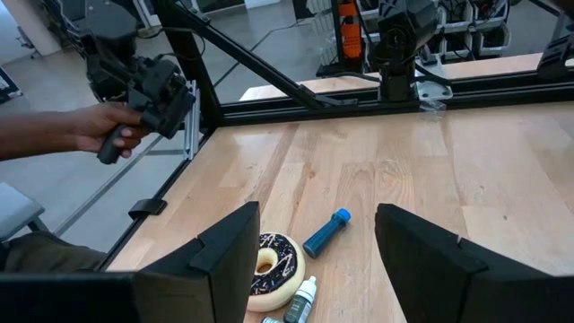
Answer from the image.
[request] Where along the depth axis is the chocolate-iced donut at (x=273, y=260), counting from the camera? Tell me briefly.
[reply] 0.286 meters.
[request] The blue tube at (x=325, y=231) is less than 0.13 meters from camera, true? Answer yes or no.
[reply] no
[request] How much is the distance from the surface at (x=360, y=234) to the blue tube at (x=325, y=231)? Tell me briefly.
[reply] Around 0.040 meters, point to point.
[request] What is the depth value of the surface at (x=230, y=91)? Tell me briefly.
[reply] 2.781 meters, roughly.
[request] What's the distance from my viewpoint to the surface at (x=332, y=168)? Tell me briefly.
[reply] About 0.419 meters from the camera.
[request] In this picture, how far from the camera is the surface at (x=360, y=234)? Tell me briefly.
[reply] It's roughly 0.319 meters from the lens.
[request] Which is the closer of the two, the surface at (x=431, y=220) or the surface at (x=440, y=270)? Tell me briefly.
[reply] The surface at (x=440, y=270) is nearer the lens.
[request] Guess how far the surface at (x=82, y=180) is from the lens. Tell me briefly.
[reply] The camera is 2.266 meters from the surface at (x=82, y=180).
